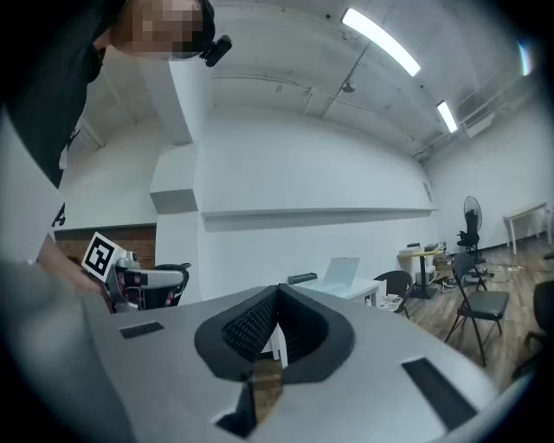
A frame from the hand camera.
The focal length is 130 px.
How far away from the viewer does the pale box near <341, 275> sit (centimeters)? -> The depth is 93.4 cm.
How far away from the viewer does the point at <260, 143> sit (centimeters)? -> The depth is 136.8 cm.
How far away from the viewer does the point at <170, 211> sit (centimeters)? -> The depth is 93.9 cm.
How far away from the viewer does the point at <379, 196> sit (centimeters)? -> The depth is 161.8 cm.
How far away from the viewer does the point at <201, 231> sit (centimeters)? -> The depth is 104.1 cm.
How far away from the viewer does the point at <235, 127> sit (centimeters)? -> The depth is 135.9 cm.
